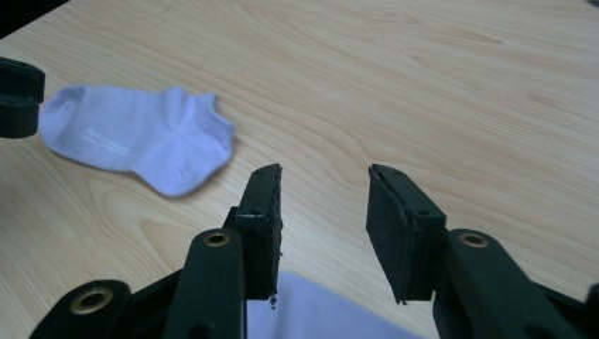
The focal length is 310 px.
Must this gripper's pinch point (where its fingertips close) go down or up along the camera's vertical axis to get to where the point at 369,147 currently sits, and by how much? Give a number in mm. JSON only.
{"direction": "up", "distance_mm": 21}

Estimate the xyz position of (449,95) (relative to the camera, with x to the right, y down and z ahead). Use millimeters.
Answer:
(114, -56, 230)

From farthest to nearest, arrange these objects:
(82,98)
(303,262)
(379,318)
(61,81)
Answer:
(61,81)
(82,98)
(303,262)
(379,318)

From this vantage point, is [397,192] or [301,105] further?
[301,105]

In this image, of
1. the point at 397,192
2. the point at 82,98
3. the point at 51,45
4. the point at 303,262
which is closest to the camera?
the point at 397,192

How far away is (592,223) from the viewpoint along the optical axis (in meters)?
0.17

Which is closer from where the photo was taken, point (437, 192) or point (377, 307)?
point (377, 307)

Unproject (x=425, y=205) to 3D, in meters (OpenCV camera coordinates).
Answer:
(0.031, 0.009, 0.075)

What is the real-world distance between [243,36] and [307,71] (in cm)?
8.9

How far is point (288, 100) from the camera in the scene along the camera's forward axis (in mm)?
247

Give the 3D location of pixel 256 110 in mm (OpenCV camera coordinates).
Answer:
(-34, -47, 245)

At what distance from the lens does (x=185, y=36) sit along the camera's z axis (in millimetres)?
318

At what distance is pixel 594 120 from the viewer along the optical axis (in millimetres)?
203

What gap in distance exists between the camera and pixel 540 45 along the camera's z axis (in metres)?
0.25

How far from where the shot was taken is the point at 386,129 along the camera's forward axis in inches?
8.64

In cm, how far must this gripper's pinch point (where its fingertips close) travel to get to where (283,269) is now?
8.0

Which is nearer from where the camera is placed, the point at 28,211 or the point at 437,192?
the point at 437,192

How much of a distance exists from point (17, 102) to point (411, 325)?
0.816 feet

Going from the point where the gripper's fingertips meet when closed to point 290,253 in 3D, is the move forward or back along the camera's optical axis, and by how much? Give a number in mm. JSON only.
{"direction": "forward", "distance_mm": 64}

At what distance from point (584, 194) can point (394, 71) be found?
0.15 meters

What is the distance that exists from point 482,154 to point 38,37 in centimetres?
47.2

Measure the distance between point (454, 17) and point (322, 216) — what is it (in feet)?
0.77

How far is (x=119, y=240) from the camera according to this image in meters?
0.20

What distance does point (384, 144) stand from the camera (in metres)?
0.21

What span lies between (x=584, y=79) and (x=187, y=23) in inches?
14.16

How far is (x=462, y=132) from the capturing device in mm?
210

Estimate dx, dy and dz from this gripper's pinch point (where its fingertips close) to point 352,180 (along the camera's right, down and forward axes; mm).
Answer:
(26, 1, 87)
